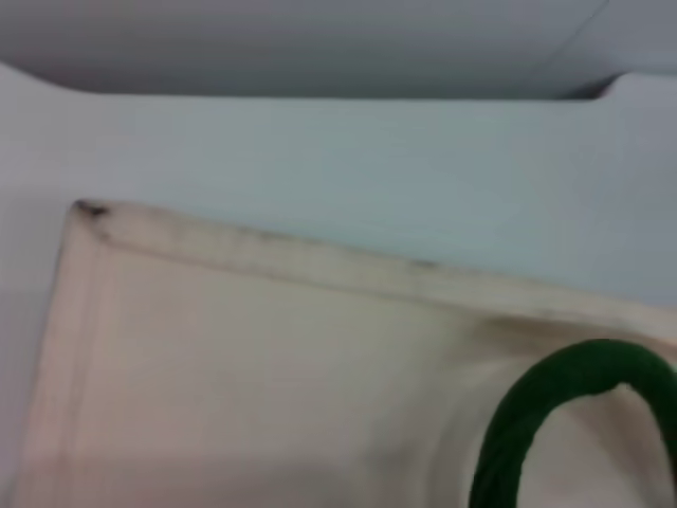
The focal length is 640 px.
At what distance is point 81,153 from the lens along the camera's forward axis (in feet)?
0.890

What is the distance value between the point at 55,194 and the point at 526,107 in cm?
27.9

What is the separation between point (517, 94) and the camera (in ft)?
1.367

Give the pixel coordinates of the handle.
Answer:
(550, 397)

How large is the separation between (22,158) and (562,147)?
30.0 cm

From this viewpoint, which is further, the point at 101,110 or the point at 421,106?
the point at 421,106

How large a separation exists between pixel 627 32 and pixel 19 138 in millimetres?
333

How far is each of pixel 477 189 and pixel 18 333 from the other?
23.9cm

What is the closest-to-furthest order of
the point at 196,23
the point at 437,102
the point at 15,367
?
the point at 15,367 < the point at 196,23 < the point at 437,102

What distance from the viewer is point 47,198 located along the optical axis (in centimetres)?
25.7

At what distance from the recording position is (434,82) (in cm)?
38.2

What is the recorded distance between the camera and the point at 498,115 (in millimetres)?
390

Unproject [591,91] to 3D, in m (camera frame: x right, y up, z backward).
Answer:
(0.175, 0.111, -0.437)

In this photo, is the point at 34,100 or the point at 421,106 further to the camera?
the point at 421,106

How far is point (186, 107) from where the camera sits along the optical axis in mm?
301

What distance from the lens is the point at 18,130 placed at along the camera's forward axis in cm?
26.4

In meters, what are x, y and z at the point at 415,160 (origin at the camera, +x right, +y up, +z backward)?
(0.045, 0.052, -0.349)

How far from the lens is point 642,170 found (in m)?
0.415
